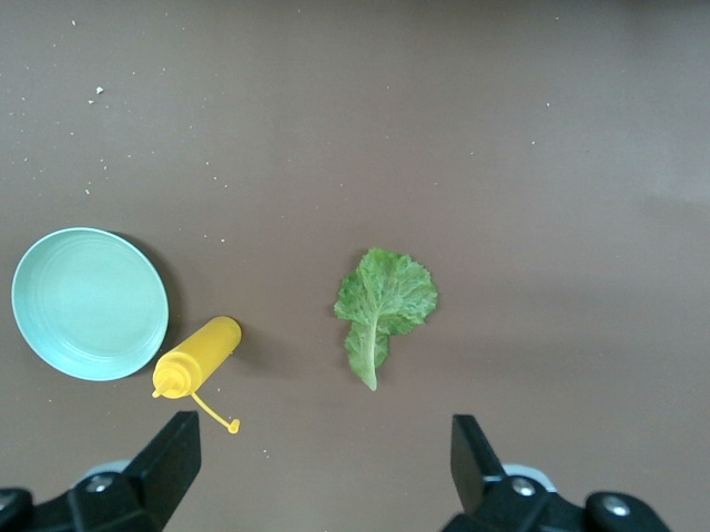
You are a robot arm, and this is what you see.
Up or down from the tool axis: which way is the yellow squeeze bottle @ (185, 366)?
The gripper should go down.
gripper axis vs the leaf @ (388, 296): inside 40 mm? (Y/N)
N.
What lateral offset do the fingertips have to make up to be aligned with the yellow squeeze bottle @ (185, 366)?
Approximately 15.2 cm left.
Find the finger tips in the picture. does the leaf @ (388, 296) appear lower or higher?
In the picture, the leaf @ (388, 296) appears higher than the finger tips.
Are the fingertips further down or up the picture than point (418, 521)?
The fingertips are further up in the picture.
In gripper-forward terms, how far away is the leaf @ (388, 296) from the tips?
Around 36.1 cm to go.
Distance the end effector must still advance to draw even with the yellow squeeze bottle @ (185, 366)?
Around 24.3 cm to go.
